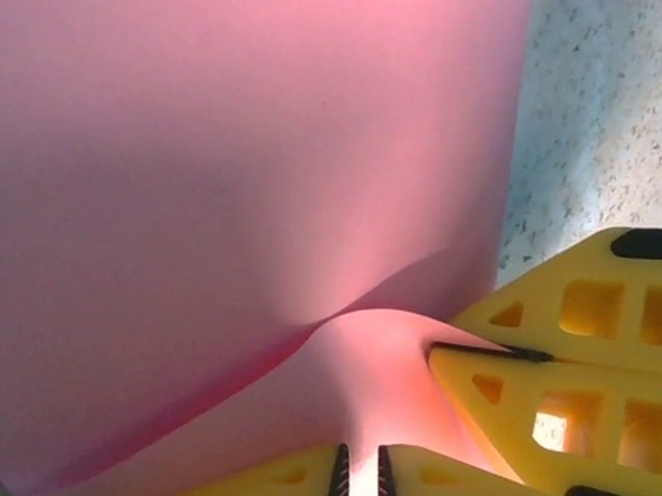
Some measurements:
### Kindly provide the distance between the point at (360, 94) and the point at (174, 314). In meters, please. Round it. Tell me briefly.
Estimated: 0.04 metres.

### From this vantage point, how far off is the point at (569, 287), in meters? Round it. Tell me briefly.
Somewhere near 0.11 metres.

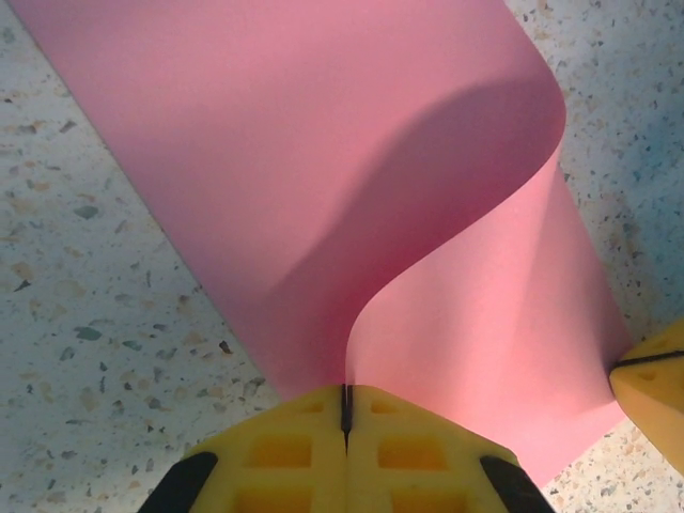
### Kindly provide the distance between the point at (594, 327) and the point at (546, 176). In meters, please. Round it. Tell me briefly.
Estimated: 0.05 metres.

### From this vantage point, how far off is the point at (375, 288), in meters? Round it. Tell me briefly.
Somewhere near 0.11 metres.

